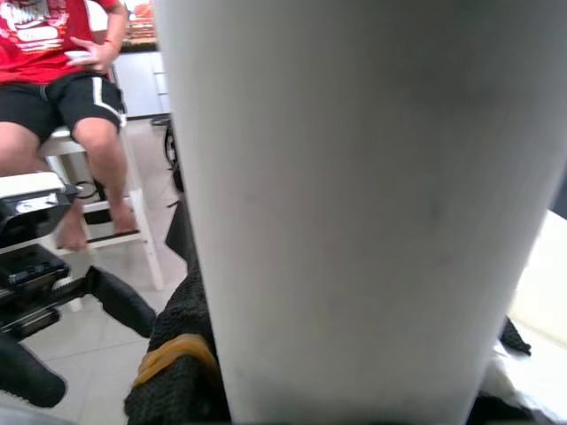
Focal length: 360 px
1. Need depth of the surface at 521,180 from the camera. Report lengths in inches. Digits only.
1.9
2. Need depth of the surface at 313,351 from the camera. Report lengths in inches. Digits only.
2.4
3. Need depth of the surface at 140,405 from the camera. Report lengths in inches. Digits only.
2.5
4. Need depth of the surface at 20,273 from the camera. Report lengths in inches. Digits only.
8.8
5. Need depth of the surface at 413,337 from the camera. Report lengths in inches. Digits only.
2.3
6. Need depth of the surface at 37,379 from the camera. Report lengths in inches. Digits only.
7.4
